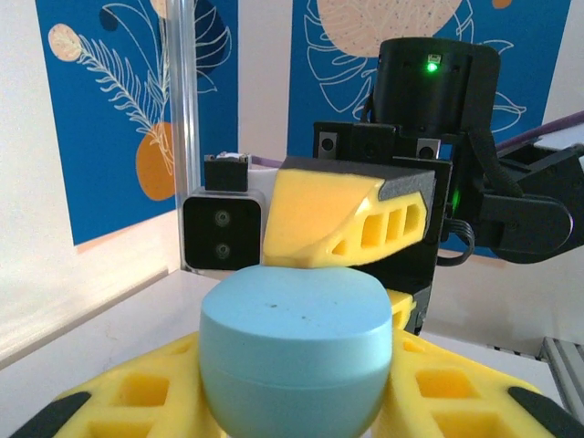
What is the depth value of the point at (546, 82) in m? 0.523
The point at (94, 131) — depth in m? 0.590
From this vantage point, how far off is the point at (494, 259) in m? 0.609
